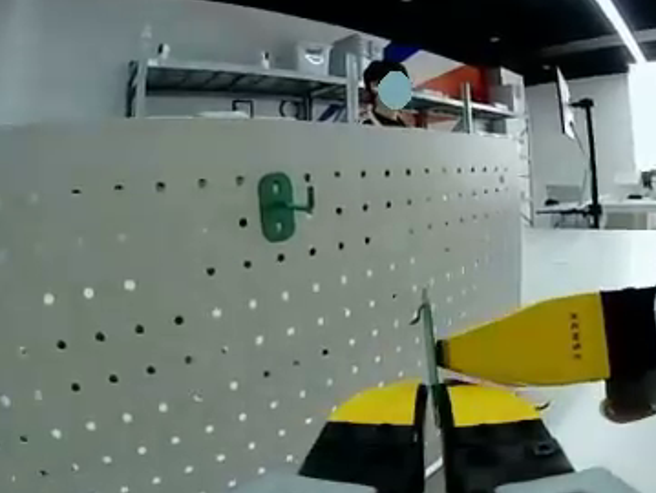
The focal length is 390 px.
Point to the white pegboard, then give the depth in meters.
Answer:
(112, 340), 0.195 meters

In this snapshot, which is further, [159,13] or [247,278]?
[159,13]

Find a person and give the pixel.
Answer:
[386, 90]

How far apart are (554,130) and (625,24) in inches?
74.57

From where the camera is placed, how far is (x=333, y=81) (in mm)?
2625

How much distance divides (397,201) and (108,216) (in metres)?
0.225

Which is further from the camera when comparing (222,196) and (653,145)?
(653,145)

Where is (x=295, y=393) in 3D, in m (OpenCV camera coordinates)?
(-0.029, 0.108, 0.272)

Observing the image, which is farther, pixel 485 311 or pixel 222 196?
pixel 485 311

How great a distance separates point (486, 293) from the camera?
418 millimetres

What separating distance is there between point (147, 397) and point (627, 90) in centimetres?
576.6

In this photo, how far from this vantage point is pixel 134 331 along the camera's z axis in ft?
0.666

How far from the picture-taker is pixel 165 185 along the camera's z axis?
20.8 cm

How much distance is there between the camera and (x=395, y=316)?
0.329 m

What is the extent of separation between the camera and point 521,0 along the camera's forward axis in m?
2.938

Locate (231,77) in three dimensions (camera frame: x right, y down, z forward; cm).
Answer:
(-69.1, -107.0, 233.7)

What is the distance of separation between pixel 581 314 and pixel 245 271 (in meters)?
0.198

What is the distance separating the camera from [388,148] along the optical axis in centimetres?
30.7

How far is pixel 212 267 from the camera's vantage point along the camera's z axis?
9.10 inches

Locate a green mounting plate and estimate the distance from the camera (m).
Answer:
(278,205), 0.253 m
